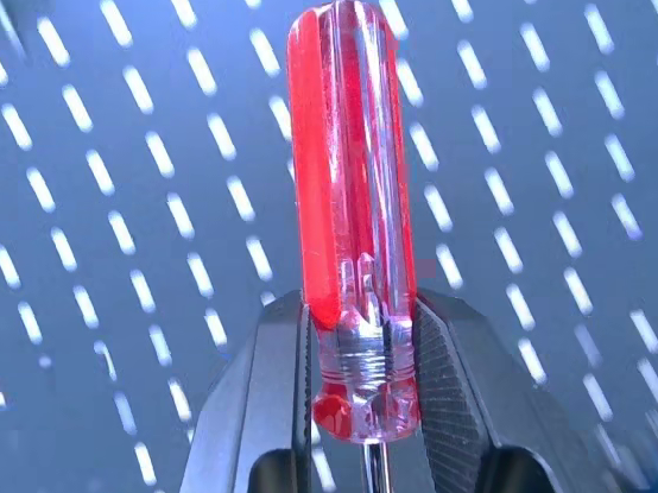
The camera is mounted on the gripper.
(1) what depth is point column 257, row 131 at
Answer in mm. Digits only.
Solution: 150
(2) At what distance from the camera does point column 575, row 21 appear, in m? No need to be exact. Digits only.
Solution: 0.15
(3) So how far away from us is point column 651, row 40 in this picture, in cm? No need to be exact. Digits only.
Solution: 15
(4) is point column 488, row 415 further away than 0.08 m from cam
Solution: No.
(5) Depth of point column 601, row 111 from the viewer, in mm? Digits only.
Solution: 151
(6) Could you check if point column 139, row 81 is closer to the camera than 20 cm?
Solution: Yes.
